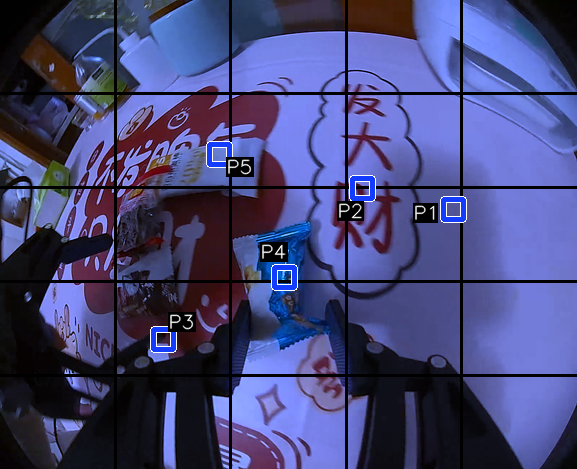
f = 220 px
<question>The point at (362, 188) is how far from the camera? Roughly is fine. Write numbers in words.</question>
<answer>Five inches.</answer>
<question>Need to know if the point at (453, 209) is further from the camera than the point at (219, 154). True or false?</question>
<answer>False.</answer>
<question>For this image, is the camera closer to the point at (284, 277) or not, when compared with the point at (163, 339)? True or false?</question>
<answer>True.</answer>
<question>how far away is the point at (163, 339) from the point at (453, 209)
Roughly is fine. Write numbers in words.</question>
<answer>Nine inches.</answer>
